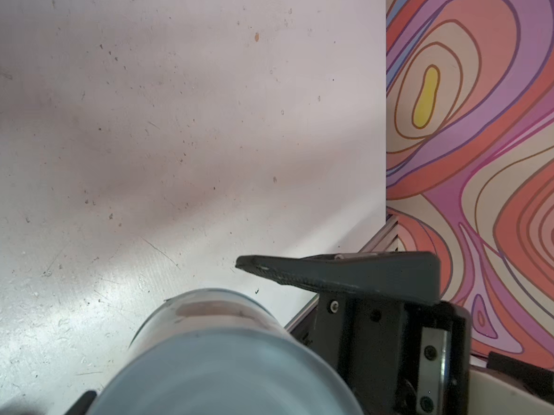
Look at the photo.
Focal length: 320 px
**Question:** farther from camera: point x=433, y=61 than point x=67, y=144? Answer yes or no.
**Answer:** yes

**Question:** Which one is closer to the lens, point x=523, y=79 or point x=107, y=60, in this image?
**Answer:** That's point x=107, y=60.

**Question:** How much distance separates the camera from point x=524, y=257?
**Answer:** Roughly 60.3 centimetres from the viewpoint.

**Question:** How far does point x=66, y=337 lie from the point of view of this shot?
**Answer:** Point x=66, y=337 sits about 19.8 centimetres away.

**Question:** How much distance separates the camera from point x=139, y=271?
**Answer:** 24.1 centimetres.

